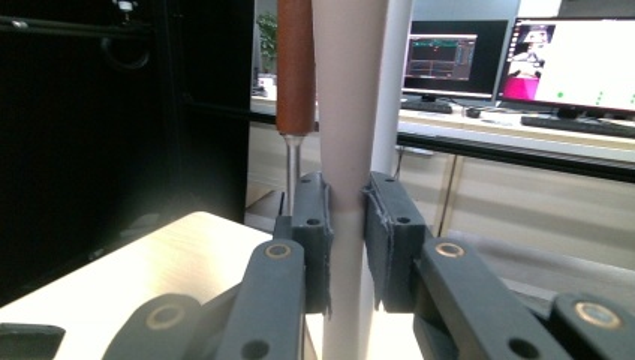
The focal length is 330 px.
How far are pixel (574,254) and pixel (355,140) from each other (feet)? Tell me briefly.
It comes to 5.2 feet.
Tell me the distance from the viewpoint to pixel (253,45). In feet, please. Tell me briefly.
Roughly 4.0 feet.
Say which is more distant from the camera: pixel (439,56) or pixel (68,170). Tell me briefly.
Pixel (439,56) lies farther out.
Depth estimate for pixel (574,254), please. In feet, please. Tell me briefly.
4.2 feet.
Who's farther from the camera here, pixel (355,140) or pixel (595,92)? Tell me briefly.
Farther: pixel (595,92)
Depth of pixel (533,287) from the viewer (feet)? Tell me briefly.
About 4.7 feet from the camera.
What distance is there between pixel (439,56) and pixel (253,45) (feet)? Tell me briefly.
Roughly 2.9 feet in a straight line.
